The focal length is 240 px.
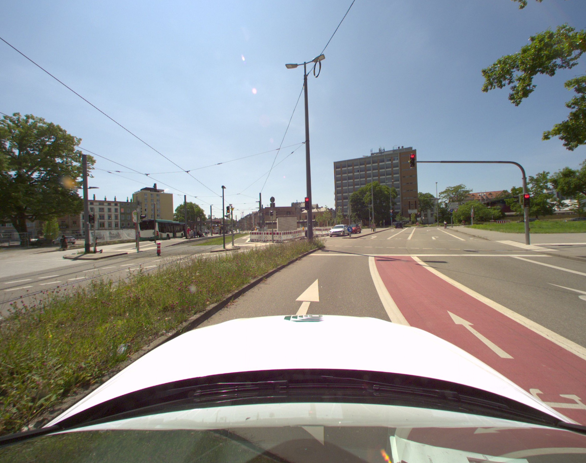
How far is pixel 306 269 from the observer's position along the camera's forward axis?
327 inches

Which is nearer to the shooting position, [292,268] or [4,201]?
[292,268]

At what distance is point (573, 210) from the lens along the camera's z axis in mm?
66501

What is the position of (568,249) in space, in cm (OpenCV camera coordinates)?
(1372, 88, 1132)

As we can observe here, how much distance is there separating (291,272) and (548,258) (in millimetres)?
10474

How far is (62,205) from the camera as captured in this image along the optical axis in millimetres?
43831

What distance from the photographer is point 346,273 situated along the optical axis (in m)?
7.33

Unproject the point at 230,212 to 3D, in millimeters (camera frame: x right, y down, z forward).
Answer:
(-5481, -1664, 21013)

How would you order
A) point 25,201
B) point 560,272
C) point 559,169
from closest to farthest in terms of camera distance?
point 560,272 < point 25,201 < point 559,169

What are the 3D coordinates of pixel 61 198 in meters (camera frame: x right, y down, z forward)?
(-38.53, -5.50, 40.44)

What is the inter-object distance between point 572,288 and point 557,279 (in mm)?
1017

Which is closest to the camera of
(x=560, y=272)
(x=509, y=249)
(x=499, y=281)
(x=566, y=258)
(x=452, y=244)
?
(x=499, y=281)

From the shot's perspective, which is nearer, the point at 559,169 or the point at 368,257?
the point at 368,257

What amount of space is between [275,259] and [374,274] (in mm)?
3633

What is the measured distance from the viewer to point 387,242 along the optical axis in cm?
1798

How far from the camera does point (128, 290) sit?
549 cm

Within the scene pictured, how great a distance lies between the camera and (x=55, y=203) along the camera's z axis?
124ft

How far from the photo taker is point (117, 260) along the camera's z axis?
14.0 metres

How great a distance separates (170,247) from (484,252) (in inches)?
990

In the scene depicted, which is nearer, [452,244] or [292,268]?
[292,268]

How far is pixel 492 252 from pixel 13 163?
202 feet

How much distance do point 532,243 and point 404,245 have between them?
25.5 ft

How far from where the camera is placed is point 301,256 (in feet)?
36.4
